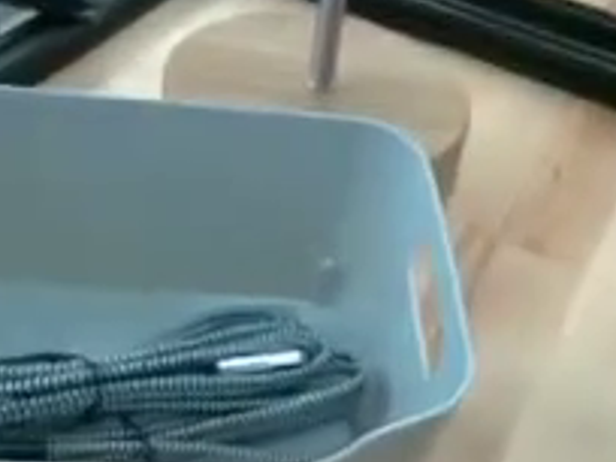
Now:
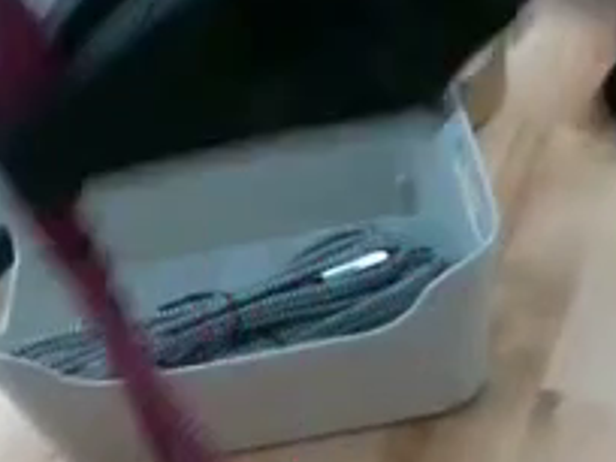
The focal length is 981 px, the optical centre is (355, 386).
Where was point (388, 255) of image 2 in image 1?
[303, 356]
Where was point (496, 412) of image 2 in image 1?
out of view
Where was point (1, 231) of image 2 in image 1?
out of view
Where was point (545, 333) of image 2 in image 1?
out of view
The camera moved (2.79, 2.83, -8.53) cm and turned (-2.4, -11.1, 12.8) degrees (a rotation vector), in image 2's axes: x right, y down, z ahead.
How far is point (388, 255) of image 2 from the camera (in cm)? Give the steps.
Match in image 1: (303, 356)
Lens distortion: small
Corrected for the turn = (303, 356) rotated by (2.4, 11.1, -12.8) degrees = (482, 306)
Parallax in x = 482 − 388 = 94 px
Pixels from centre = 482 − 355 = 127 px
Depth = (focal length × move right − pixels from centre × move ahead) / parallax = (981 × 2.79 − 127 × (-8.53)) / 94 = (2736.99 − (-1083.31)) / 94 = 3820.3 / 94 = 40.6 cm
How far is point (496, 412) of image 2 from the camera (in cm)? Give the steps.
Match in image 1: out of view, so can't triangulate
Depth ≈ 38.1 cm
